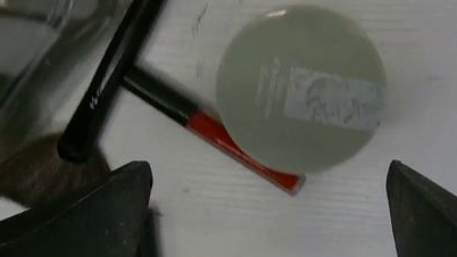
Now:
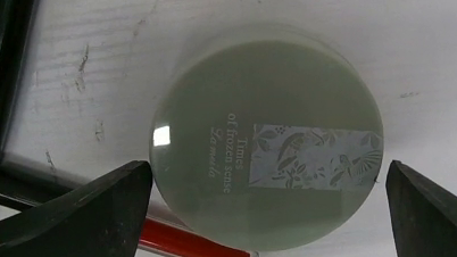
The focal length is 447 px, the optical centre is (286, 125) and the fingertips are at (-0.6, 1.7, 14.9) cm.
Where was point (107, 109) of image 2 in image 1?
[208, 51]
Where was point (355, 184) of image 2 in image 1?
[362, 124]
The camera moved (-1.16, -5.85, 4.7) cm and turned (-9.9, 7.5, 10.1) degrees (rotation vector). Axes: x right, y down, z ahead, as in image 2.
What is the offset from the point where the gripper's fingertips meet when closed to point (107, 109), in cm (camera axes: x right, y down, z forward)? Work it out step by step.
Same point in image 1: (208, 51)
Lens distortion: small
Corrected for the turn = (208, 51) rotated by (9.9, -7.5, -10.1) degrees = (121, -14)
Parallax in y = -14 − 109 = -123 px
Pixels from centre = -14 − 125 = -139 px
Depth = (focal length × move down − pixels from centre × move ahead) ÷ parallax = (447 × (-5.85) − (-139) × 4.7) ÷ (-123) = (-2614.95 − (-653.3)) ÷ (-123) = -1961.65 ÷ (-123) = 15.9 cm
Right of the camera = (x − centre x) × depth ÷ focal length = (107 − 286) × 15.9 ÷ 447 = -6.4 cm
Down from the camera = (y − centre y) × depth ÷ focal length = (109 − 125) × 15.9 ÷ 447 = -0.6 cm
Offset = (right, down, depth) − fingertips = (-6.4, -0.6, 15.9) − (-0.6, 1.7, 14.9) = (-5.8, -2.3, 1.0) cm
Between the fingers? no
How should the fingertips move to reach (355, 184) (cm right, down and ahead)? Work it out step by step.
Same point in image 1: (362, 124)
Lens distortion: small
Corrected for the turn = (362, 124) rotated by (9.9, -7.5, -10.1) degrees = (296, 38)
Parallax in y = 38 − 184 = -146 px
Pixels from centre = 38 − 125 = -87 px
Depth = (focal length × move down − pixels from centre × move ahead) ÷ parallax = (447 × (-5.85) − (-87) × 4.7) ÷ (-146) = (-2614.95 − (-408.9)) ÷ (-146) = -2206.05 ÷ (-146) = 15.1 cm
Right of the camera = (x − centre x) × depth ÷ focal length = (355 − 286) × 15.1 ÷ 447 = 2.3 cm
Down from the camera = (y − centre y) × depth ÷ focal length = (184 − 125) × 15.1 ÷ 447 = 2.0 cm
Offset = (right, down, depth) − fingertips = (2.3, 2.0, 15.1) − (-0.6, 1.7, 14.9) = (2.9, 0.3, 0.2) cm
Between the fingers? maybe
